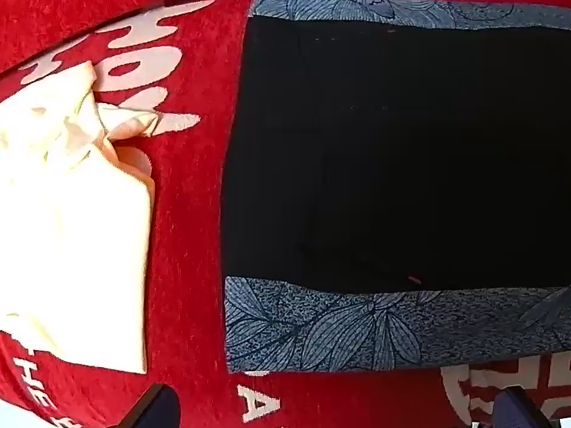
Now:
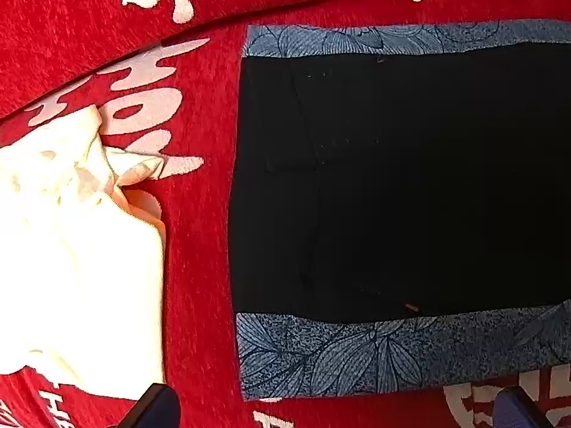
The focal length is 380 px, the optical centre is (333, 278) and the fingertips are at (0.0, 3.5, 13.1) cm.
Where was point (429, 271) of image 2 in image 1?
[433, 243]
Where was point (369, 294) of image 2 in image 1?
[370, 265]
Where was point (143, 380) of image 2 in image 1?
[121, 349]
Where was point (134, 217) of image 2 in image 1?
[122, 172]
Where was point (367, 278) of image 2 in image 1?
[368, 246]
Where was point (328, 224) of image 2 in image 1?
[329, 188]
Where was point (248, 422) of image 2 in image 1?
[231, 397]
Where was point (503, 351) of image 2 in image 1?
[506, 333]
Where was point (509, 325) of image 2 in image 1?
[514, 305]
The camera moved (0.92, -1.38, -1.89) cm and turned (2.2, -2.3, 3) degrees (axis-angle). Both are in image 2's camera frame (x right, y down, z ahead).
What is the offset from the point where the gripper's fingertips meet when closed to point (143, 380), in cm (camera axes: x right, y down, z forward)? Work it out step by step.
In image 1: (121, 349)
Lens distortion: too large to triangulate
Depth ≈ 31.6 cm
Right of the camera ≈ -17.9 cm
Down from the camera ≈ 9.6 cm
Offset = (right, down, depth) − fingertips = (-17.9, 9.6, 31.6) − (0.0, 3.5, 13.1) = (-17.9, 6.1, 18.5) cm
If I closed now, would that point be between the fingertips? no
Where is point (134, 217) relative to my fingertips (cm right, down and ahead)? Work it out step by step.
In image 1: (122, 172)
Lens distortion: too large to triangulate
Depth ≈ 30.1 cm
Right of the camera ≈ -17.7 cm
Down from the camera ≈ -5.4 cm
Offset = (right, down, depth) − fingertips = (-17.7, -5.4, 30.1) − (0.0, 3.5, 13.1) = (-17.7, -8.9, 17.0) cm
If I closed now, would that point be between the fingertips? no
